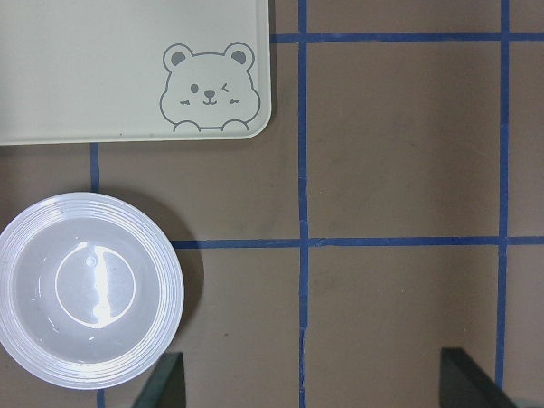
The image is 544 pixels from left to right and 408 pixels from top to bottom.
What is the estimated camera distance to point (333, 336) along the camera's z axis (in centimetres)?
50.1

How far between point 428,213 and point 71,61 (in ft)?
1.483

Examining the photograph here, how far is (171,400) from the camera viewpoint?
0.130 m

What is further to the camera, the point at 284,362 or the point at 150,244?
the point at 284,362

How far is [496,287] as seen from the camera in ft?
1.630

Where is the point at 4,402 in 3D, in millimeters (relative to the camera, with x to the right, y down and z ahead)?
(-325, 240, 508)

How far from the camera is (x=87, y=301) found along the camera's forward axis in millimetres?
496

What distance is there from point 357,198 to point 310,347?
187 millimetres

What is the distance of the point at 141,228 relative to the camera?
46.9cm

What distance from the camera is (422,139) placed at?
49.2cm

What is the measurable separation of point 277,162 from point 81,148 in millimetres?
230

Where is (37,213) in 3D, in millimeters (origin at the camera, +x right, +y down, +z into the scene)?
(-259, 10, 467)

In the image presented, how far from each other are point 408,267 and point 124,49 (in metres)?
0.418

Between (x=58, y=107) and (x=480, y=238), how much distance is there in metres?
0.518

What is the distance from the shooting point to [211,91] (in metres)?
0.490

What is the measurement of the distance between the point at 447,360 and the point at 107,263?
1.427ft

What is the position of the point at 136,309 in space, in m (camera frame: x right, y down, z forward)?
(-0.158, 0.124, 0.493)

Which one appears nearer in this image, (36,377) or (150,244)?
(150,244)

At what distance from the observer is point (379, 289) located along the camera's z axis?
0.498 meters

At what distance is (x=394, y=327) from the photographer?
50.0cm
